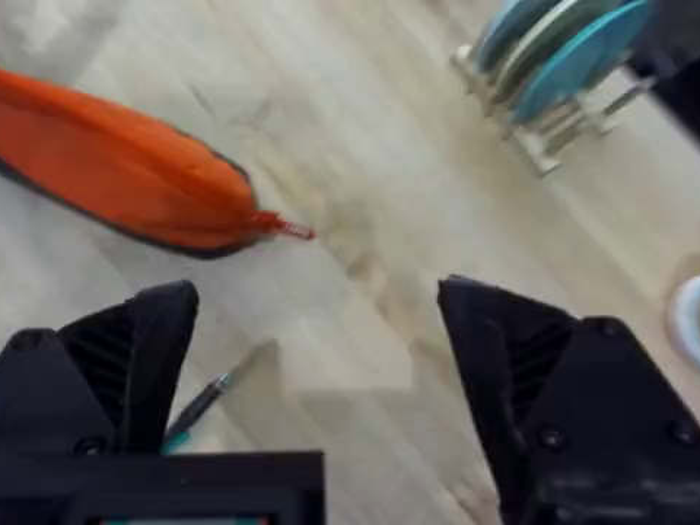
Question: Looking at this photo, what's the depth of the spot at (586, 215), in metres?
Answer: 0.458 m.

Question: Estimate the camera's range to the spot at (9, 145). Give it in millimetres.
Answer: 354 mm.

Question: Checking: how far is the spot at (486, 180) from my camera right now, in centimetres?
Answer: 45.1 cm.

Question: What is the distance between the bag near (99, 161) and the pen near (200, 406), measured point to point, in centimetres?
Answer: 18.5 cm.

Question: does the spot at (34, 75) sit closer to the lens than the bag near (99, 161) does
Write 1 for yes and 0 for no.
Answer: 0

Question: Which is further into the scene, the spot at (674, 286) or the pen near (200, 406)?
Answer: The spot at (674, 286).

